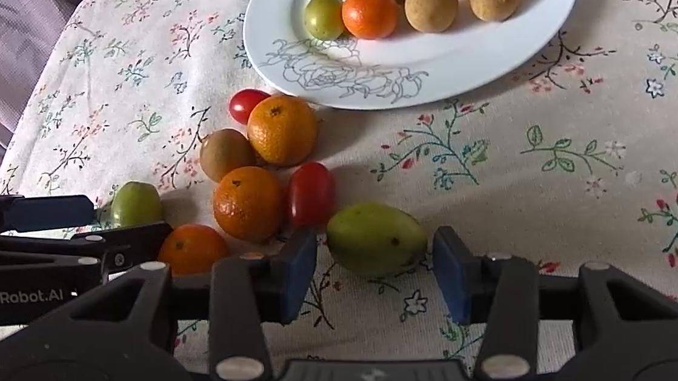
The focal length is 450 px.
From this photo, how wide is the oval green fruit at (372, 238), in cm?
3.5
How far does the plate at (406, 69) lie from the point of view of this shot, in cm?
21.8
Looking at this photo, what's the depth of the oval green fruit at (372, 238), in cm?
15.5
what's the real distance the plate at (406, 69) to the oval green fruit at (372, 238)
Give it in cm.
9.4
